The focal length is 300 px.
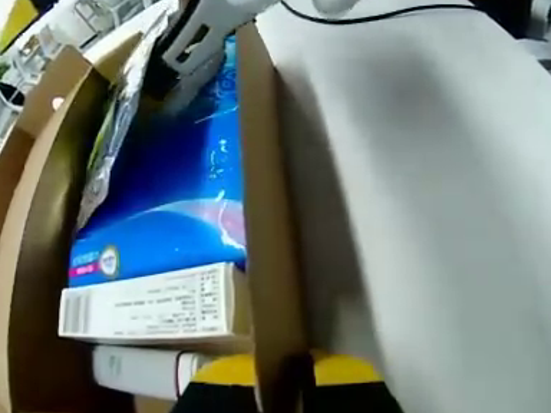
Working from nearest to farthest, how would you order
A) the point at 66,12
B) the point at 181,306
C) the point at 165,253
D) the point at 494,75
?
the point at 181,306, the point at 165,253, the point at 494,75, the point at 66,12

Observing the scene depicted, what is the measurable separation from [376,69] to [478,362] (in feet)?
0.748

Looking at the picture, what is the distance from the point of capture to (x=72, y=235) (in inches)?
6.78

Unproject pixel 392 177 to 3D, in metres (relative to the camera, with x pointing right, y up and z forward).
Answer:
(0.073, 0.019, 0.180)

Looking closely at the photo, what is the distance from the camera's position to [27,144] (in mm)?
267

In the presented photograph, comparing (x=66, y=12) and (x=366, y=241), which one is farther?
(x=66, y=12)

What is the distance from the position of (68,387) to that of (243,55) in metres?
0.225

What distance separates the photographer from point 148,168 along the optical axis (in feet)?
0.545

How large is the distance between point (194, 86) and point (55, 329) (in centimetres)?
18.0

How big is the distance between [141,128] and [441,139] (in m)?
0.204

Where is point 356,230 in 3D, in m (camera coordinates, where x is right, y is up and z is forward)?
(0.047, -0.013, 0.172)

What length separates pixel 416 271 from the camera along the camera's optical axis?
150mm

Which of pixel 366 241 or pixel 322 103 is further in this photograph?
pixel 322 103

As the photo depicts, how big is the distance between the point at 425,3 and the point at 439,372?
36.6 centimetres

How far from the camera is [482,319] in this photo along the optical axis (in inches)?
4.93

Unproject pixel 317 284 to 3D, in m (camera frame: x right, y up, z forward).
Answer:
(0.023, -0.043, 0.164)

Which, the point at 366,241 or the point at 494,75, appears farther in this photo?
the point at 494,75

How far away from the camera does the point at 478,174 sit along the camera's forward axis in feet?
0.534

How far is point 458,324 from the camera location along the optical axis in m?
0.129

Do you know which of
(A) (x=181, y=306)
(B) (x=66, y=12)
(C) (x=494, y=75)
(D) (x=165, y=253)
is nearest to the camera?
(A) (x=181, y=306)

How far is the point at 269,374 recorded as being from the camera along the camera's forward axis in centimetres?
8.4

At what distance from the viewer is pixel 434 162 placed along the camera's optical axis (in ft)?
0.579

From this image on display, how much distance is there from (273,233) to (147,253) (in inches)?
2.44
